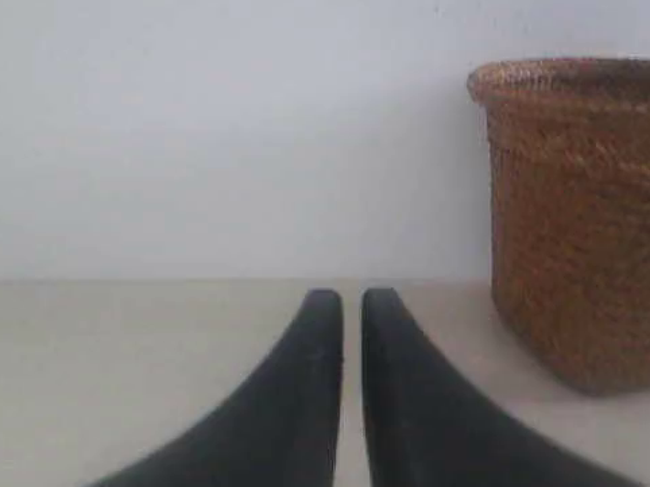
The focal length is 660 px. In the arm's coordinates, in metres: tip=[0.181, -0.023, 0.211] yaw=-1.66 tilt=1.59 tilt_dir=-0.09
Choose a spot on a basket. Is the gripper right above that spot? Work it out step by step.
Basket: at (629, 217)
Going straight down, the gripper lands: below the picture
Gap right in the picture ≈ 0.195 m
Gap up in the picture ≈ 0.329 m
Picture right, in the arm's axes = (cos(yaw), sin(yaw)) = (cos(-1.66), sin(-1.66)) = (-0.089, -0.996)
Picture up, in the arm's axes = (-sin(yaw), cos(yaw)) = (0.996, -0.089)
Move = gap right · picture right + gap up · picture up = 0.195 · (-0.089, -0.996) + 0.329 · (0.996, -0.089) = (0.310, -0.224) m
New position = tip + move = (0.181, -0.023) + (0.310, -0.224) = (0.491, -0.247) m
Distance to move = √(0.310² + (-0.224)²) = 0.382 m
Lined up (within 0.02 m)? 0.382 ≥ 0.02, so no
